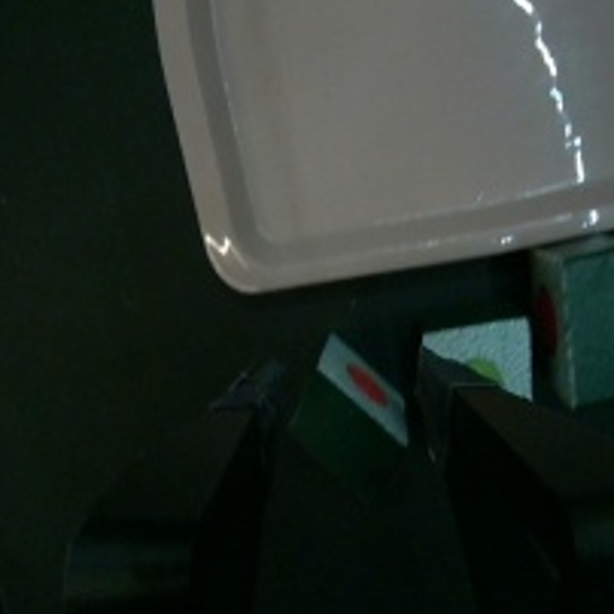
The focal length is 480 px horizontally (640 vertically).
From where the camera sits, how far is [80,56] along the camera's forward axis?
0.675ft

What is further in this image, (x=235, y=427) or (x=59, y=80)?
(x=59, y=80)

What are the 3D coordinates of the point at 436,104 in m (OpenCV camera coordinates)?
(0.050, -0.058, 0.183)

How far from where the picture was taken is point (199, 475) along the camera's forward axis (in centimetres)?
8.6

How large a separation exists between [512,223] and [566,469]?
11.0 cm

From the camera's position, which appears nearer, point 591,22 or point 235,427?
point 235,427

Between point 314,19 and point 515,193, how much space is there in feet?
0.303

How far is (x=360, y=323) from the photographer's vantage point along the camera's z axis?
19.8cm

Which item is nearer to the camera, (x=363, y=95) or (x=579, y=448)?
(x=579, y=448)

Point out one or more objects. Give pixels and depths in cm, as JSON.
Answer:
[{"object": "pale pink rectangular plastic tray", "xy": [393, 74], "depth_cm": 18.4}, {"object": "black table", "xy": [59, 302], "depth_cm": 21.6}]

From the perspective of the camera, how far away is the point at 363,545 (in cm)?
20.7

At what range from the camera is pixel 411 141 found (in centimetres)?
18.5

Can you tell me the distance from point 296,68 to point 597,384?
0.141 m

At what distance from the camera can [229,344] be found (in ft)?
0.678

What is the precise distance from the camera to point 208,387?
210 millimetres

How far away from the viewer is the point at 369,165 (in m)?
0.188

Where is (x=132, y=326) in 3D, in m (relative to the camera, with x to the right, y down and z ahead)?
(-0.077, 0.007, 0.212)

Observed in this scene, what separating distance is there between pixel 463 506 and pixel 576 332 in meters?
0.074
